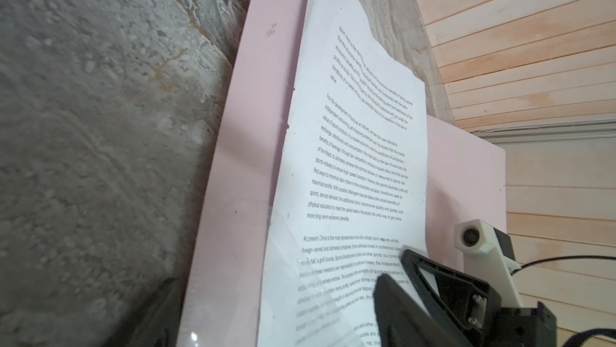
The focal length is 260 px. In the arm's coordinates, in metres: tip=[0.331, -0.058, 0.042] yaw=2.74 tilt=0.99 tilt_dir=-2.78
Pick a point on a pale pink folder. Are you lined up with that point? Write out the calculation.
Pale pink folder: at (219, 323)
Spot straight below the gripper: (228, 275)
Error right in the image: about -0.003 m
Error up in the image: about -0.018 m
Image right, in the arm's axes = (cos(yaw), sin(yaw)) = (cos(2.74), sin(2.74)) = (-0.920, 0.391)
Image up, in the arm's axes = (-sin(yaw), cos(yaw)) = (-0.391, -0.920)
Move = error right * image right + error up * image up = -0.003 * (-0.920, 0.391) + (-0.018) * (-0.391, -0.920) = (0.010, 0.015) m
Target = tip + move = (0.331, -0.058) + (0.010, 0.015) = (0.341, -0.043) m
Distance to move = sqrt(0.010^2 + 0.015^2) = 0.018 m
Lined up (within 0.02 m)? 0.018 < 0.02, so yes
